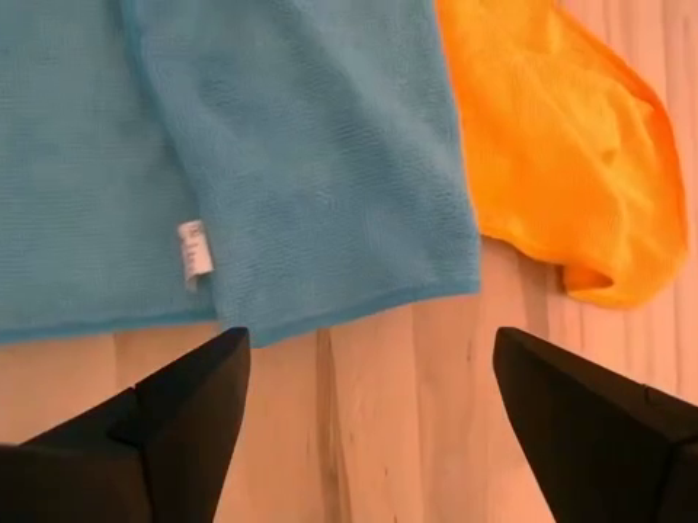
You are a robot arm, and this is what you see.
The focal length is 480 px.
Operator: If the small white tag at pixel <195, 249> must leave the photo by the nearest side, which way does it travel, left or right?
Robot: left
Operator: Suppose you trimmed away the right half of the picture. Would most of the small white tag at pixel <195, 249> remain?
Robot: yes
